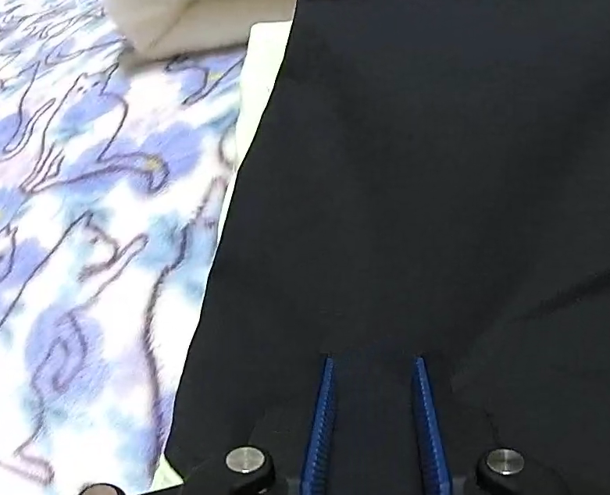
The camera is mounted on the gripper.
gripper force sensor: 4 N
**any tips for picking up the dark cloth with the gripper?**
pinch an edge and lift gently

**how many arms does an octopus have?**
eight arms

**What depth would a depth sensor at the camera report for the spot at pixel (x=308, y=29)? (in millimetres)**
182 millimetres or so.

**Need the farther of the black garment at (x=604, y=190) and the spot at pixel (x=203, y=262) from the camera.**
The spot at pixel (x=203, y=262), I'd say.

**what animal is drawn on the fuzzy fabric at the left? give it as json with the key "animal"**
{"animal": "cat"}

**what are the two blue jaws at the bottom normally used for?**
they're used for gripping and holding things.

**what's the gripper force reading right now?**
4 N

